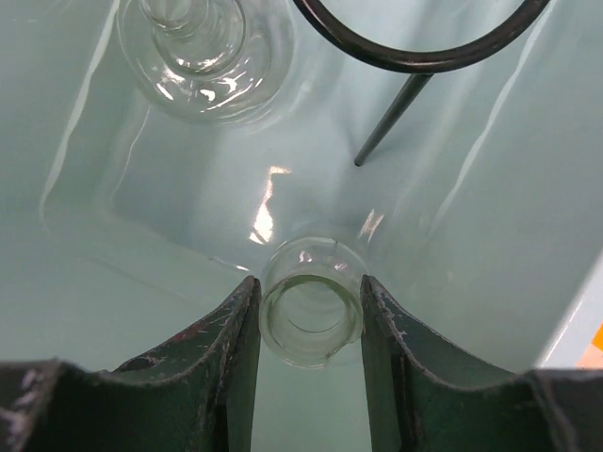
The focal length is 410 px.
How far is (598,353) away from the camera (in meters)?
0.26

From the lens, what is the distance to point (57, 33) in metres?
0.16

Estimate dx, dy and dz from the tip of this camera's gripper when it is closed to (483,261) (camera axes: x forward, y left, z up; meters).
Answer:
(0.008, -0.067, 0.008)

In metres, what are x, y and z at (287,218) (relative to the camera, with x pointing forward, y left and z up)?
(0.243, 0.008, 0.004)

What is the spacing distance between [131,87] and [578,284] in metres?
0.22

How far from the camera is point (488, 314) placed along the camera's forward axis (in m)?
0.14

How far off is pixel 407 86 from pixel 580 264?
0.252 feet

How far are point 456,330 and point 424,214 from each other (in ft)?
0.27

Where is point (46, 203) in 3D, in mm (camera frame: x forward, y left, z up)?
(191, 116, 10)

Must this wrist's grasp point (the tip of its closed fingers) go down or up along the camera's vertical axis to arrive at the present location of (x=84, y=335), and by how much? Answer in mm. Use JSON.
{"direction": "down", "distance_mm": 22}

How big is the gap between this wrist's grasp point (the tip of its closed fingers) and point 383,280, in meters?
0.10

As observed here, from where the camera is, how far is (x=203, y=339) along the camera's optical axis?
0.293 ft

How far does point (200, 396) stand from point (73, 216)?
0.18 meters

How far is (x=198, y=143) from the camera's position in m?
0.24

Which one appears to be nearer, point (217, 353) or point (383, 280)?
point (217, 353)

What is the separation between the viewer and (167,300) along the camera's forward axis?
210mm

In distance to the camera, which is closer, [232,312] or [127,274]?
[232,312]

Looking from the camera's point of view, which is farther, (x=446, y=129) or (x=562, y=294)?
(x=446, y=129)

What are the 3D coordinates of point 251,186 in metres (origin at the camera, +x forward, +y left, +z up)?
(0.240, 0.029, 0.023)

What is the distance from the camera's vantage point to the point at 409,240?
231 mm

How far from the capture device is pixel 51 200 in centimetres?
19.4

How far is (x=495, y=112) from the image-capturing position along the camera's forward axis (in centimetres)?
18.7

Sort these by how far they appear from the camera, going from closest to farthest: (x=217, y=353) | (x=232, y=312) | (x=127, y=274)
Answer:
(x=217, y=353) < (x=232, y=312) < (x=127, y=274)

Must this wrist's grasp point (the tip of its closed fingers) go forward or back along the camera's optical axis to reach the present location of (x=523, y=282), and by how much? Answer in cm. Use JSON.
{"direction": "back", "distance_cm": 2.0}

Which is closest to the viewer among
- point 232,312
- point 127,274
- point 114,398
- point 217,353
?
point 114,398

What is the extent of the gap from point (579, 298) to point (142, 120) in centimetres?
22.3

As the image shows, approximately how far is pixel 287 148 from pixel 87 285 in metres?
0.12
